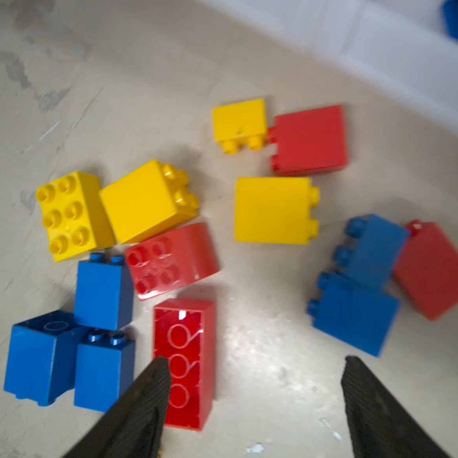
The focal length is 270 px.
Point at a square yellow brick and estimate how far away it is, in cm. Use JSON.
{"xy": [275, 202], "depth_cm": 13.6}
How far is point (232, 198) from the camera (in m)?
0.172
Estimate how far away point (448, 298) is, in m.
0.138
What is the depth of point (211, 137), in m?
0.175
